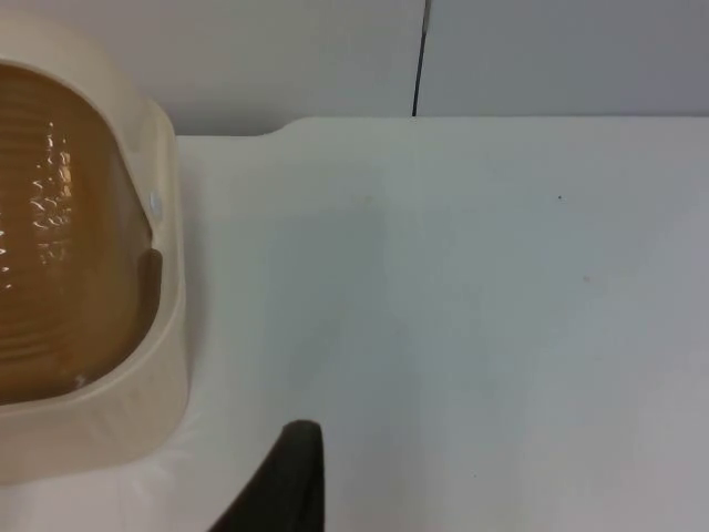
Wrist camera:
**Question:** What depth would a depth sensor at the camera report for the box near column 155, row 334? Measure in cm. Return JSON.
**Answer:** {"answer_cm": 37.8}

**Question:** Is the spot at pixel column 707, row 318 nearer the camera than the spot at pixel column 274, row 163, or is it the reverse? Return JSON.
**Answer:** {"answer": "spot at pixel column 707, row 318"}

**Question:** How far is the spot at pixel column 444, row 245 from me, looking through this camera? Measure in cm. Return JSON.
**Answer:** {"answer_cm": 59.8}

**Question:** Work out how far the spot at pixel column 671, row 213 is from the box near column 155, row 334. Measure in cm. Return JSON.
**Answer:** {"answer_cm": 48.3}

